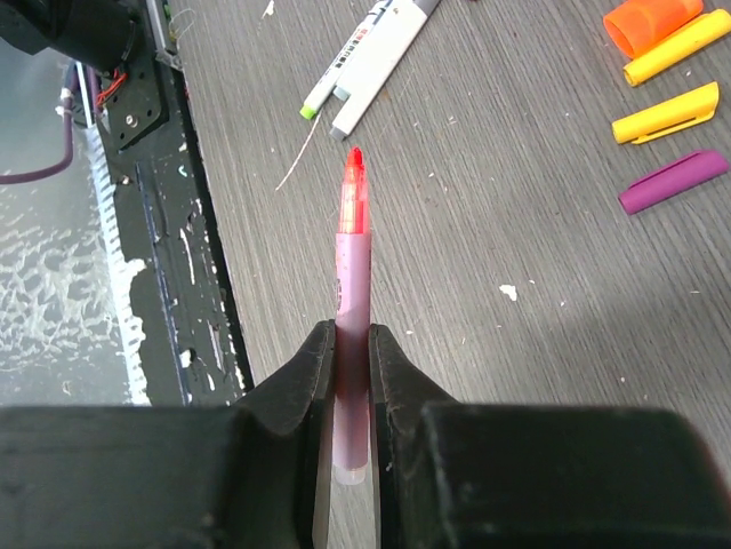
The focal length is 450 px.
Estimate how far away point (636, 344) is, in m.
0.212
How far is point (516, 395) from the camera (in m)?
0.236
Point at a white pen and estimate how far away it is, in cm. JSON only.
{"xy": [402, 22], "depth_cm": 27.2}
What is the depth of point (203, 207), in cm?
36.4
